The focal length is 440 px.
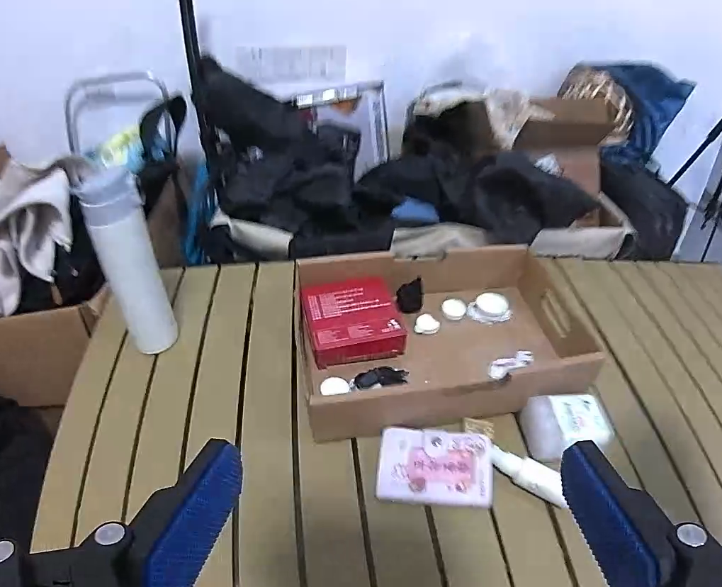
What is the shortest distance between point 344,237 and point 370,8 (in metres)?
0.59

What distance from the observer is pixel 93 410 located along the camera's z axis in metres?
0.42

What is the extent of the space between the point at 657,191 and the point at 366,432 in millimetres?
905

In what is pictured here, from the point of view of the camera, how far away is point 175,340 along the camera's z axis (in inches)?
19.87

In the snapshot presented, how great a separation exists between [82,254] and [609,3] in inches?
51.03

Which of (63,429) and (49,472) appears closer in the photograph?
(49,472)

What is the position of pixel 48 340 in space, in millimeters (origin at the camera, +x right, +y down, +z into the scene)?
(-487, 62, 546)

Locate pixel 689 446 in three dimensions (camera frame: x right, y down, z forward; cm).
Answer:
(38.4, 17.6, 38.2)

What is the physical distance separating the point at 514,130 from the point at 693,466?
0.63m

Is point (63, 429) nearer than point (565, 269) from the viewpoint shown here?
Yes

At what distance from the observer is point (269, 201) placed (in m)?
0.69

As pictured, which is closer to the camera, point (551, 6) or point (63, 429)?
point (63, 429)

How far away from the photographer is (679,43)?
86.8cm

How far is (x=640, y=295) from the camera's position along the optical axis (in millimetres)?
598

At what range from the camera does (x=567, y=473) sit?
0.10 meters

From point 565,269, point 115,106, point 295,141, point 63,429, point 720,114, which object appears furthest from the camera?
point 720,114

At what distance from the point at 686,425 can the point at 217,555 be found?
0.54 m

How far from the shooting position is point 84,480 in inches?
13.99

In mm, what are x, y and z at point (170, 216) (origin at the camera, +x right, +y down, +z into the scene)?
(-383, -158, 809)

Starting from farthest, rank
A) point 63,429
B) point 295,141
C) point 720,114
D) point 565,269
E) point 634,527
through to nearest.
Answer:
point 720,114
point 295,141
point 565,269
point 63,429
point 634,527

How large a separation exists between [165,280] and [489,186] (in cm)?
51.2

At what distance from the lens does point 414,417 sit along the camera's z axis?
0.40m

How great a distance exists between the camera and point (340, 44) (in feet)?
2.94
